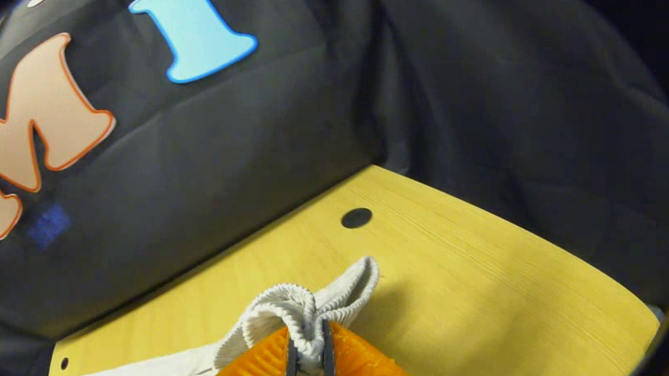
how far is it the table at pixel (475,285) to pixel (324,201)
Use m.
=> about 0.338 m
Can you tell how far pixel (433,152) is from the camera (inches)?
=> about 26.2 in
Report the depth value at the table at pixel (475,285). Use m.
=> about 0.236 m
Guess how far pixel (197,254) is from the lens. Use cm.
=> about 43.3 cm
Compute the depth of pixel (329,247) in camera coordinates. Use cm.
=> about 38.6 cm
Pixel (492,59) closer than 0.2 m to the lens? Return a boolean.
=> false
